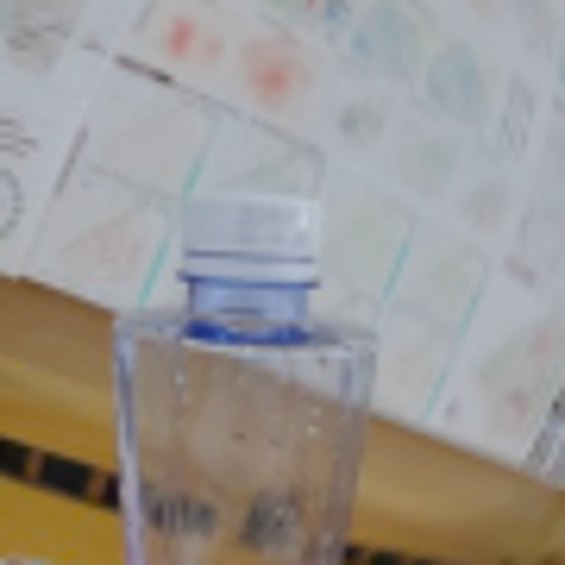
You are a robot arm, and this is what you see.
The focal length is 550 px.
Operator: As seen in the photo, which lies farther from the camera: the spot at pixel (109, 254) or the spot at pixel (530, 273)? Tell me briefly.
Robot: Probably the spot at pixel (530, 273).
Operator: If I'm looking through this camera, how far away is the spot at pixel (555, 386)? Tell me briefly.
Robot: Around 28.3 inches.
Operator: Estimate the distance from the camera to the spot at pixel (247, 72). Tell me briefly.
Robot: Close to 21.6 inches.
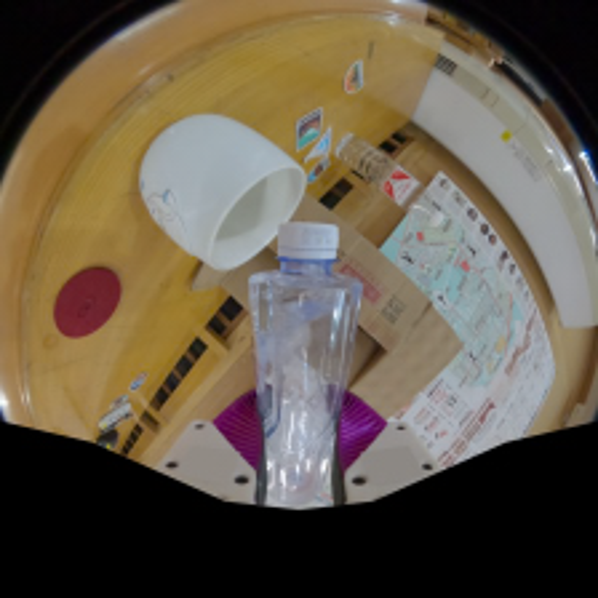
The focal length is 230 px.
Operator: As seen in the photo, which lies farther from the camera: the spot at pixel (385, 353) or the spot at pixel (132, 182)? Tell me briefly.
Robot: Probably the spot at pixel (385, 353).
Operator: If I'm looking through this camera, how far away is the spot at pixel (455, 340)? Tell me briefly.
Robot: Around 13.0 inches.
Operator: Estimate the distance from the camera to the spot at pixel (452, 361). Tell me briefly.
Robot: Close to 21.0 inches.
